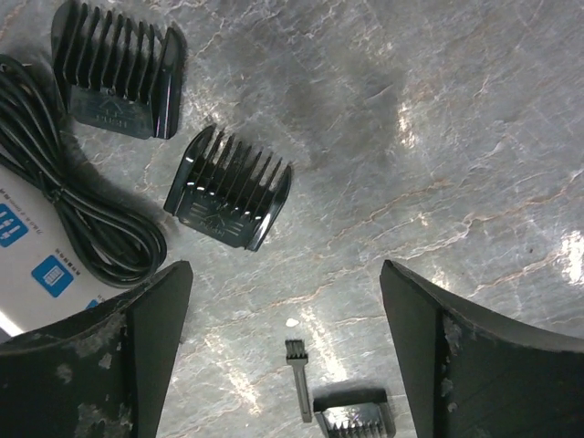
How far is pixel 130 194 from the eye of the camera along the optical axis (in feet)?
0.57

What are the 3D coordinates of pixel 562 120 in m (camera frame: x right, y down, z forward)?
(0.112, -0.041, 0.145)

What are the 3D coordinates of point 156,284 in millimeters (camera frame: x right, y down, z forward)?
(-43, 21, 114)

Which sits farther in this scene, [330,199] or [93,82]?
[330,199]

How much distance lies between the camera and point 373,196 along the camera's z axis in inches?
6.58

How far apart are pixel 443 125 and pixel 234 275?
12.6 centimetres

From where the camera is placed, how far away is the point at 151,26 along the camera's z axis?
0.447ft

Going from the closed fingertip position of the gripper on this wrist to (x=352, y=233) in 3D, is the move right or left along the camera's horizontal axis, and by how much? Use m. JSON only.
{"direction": "right", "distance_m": 0.033}

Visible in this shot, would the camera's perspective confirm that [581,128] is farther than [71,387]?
Yes

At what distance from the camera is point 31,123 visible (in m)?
0.15

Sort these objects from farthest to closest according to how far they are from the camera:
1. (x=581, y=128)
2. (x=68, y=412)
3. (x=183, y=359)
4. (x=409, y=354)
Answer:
(x=183, y=359), (x=581, y=128), (x=409, y=354), (x=68, y=412)

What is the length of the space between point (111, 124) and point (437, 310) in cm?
14.2

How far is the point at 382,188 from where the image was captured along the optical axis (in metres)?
0.17

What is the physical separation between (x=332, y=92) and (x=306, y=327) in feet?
0.43

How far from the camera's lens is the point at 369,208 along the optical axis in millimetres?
170

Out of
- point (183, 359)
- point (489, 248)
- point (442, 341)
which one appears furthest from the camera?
point (183, 359)

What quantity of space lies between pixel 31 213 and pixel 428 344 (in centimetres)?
17.2

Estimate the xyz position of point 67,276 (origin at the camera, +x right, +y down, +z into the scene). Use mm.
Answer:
(-103, 27, 164)

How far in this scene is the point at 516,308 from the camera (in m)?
0.19

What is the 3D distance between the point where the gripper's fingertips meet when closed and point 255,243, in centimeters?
3.0

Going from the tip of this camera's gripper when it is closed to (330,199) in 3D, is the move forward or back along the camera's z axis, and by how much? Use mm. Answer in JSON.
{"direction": "forward", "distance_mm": 20}

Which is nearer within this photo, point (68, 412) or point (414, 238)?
point (68, 412)

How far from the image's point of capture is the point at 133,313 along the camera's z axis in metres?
0.10

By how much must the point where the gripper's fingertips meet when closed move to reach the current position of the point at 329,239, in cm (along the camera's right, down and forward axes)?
(2.2, -1.1, 3.1)

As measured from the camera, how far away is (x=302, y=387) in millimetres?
232

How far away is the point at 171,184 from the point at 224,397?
0.524 feet

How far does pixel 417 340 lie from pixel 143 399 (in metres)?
0.08
